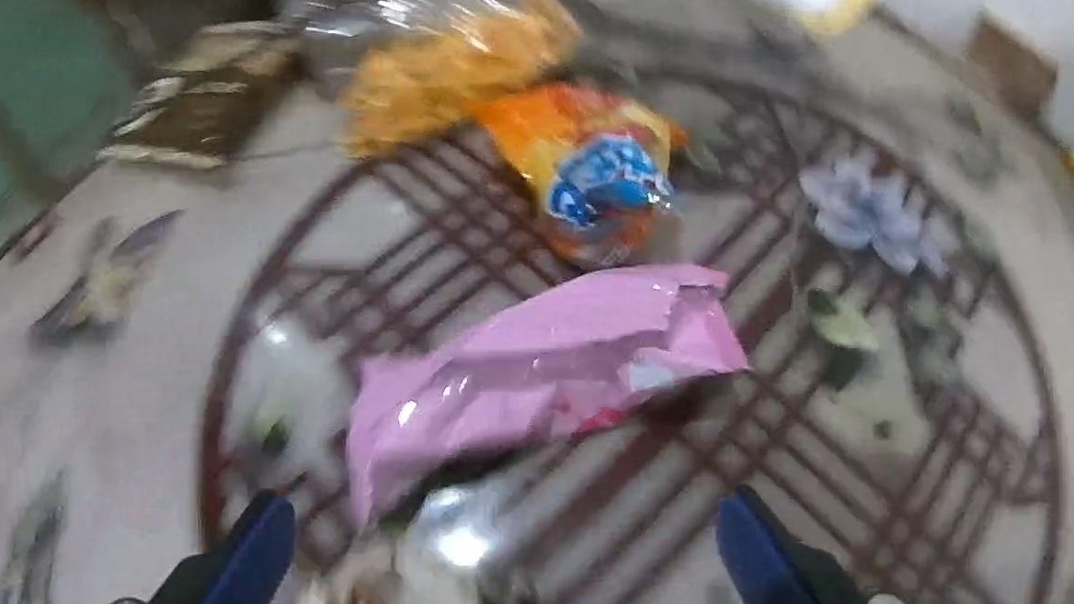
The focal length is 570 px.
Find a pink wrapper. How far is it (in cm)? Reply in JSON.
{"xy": [555, 365], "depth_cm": 19.1}
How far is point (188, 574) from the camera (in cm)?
7.9
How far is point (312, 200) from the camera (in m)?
0.287
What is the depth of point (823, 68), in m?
0.318
